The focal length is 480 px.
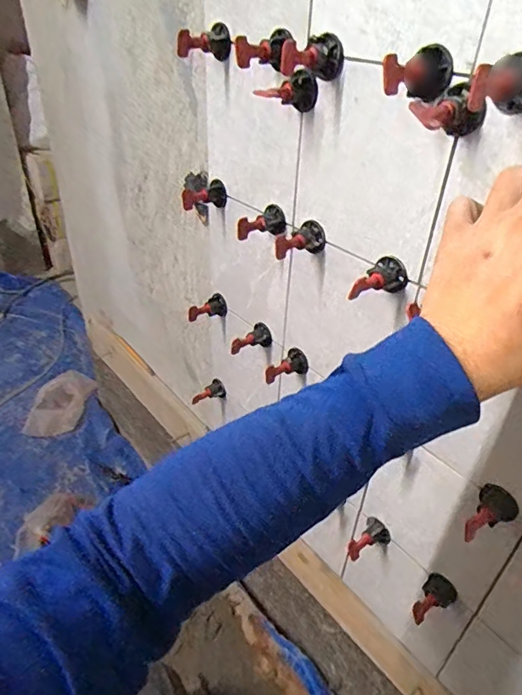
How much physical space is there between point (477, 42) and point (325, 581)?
66.6 centimetres

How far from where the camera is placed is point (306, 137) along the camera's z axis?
1.419ft

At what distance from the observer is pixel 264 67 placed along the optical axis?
1.394ft

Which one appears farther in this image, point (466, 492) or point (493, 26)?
point (466, 492)

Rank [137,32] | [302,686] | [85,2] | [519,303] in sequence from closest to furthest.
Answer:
[519,303] < [137,32] < [85,2] < [302,686]

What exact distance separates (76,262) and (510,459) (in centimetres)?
111.8

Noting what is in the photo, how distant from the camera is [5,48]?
1776 mm

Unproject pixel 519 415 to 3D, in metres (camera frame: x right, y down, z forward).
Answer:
(0.194, 0.051, 0.361)

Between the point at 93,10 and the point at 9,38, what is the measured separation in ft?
4.635

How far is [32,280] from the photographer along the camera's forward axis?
76.70 inches

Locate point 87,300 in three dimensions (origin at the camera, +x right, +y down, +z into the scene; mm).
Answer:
(-429, -117, 1190)

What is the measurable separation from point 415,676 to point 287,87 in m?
0.667

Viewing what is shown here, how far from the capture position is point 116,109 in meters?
0.723

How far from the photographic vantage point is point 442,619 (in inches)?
20.26

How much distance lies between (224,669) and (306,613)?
0.192 m

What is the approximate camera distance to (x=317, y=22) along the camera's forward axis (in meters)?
0.379

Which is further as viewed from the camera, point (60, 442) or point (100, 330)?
point (60, 442)

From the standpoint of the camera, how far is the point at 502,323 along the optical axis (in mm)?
248

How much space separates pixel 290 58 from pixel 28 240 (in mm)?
1877

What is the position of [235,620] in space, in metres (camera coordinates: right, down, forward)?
(-0.052, 0.543, 0.957)

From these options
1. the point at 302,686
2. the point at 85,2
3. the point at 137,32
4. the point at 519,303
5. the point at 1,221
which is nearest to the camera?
the point at 519,303

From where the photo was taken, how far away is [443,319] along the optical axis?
26.8cm

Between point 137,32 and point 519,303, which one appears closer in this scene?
point 519,303
